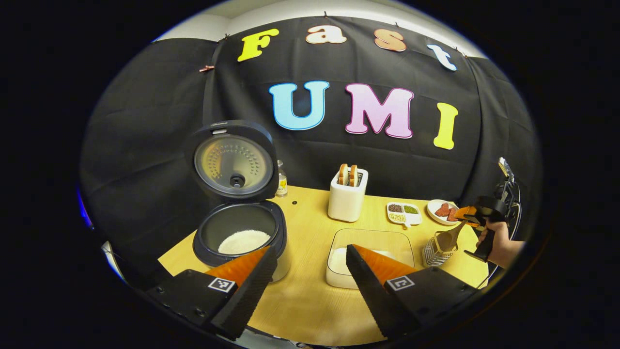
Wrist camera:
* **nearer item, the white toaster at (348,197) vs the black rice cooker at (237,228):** black rice cooker
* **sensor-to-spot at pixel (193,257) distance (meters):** 0.33
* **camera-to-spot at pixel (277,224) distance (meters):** 0.33
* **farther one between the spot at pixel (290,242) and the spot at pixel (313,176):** spot at pixel (313,176)
